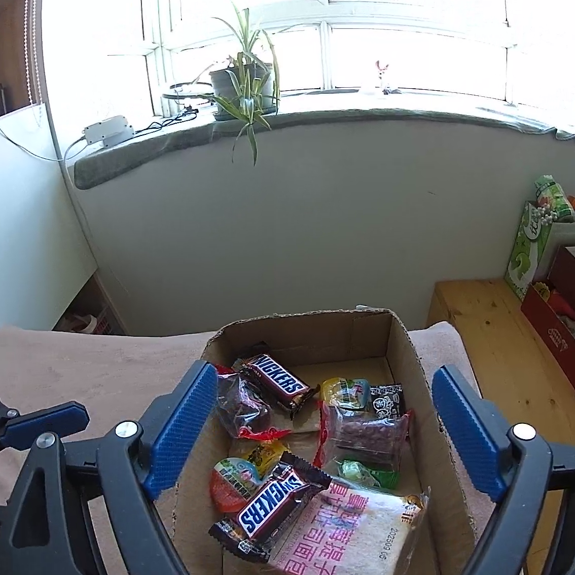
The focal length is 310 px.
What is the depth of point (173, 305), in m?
0.835
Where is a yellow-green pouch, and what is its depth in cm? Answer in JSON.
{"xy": [346, 391], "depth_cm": 25.4}
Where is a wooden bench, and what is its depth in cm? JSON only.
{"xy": [498, 328], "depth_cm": 65.3}
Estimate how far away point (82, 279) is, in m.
0.697
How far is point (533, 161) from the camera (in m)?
0.587
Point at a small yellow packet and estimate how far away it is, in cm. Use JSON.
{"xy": [267, 452], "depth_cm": 22.3}
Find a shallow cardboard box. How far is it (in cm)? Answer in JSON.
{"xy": [402, 340], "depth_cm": 25.7}
